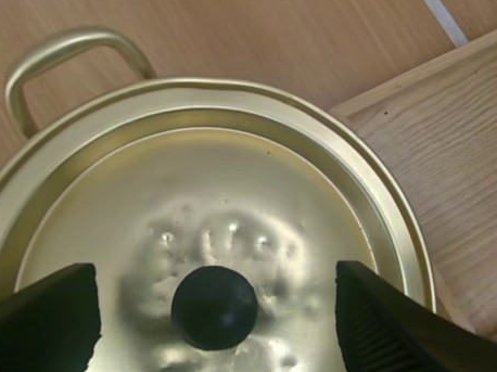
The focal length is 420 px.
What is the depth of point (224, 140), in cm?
16.7
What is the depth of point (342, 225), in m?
0.166
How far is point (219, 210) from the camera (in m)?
0.155
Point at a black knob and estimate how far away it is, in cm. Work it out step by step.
Pixel: (215, 307)
Endpoints: (174, 295), (255, 322)
Size in pixels = √((255 − 174)² + (322 − 295)²) = 85 px
True size ≈ 2.6 cm
Distance from the camera = focal length × true size ÷ size in pixels = 420 × 2.6 ÷ 85 = 12.8 cm
